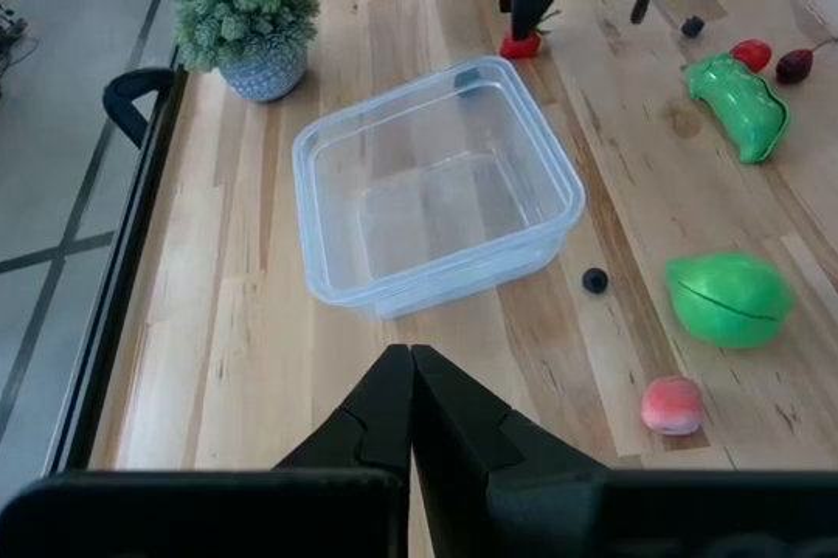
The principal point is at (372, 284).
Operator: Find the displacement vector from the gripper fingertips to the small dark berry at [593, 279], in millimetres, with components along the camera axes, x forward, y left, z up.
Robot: 198, -126, 21
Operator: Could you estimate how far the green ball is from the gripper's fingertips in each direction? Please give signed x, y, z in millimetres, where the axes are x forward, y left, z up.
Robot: 132, -165, 14
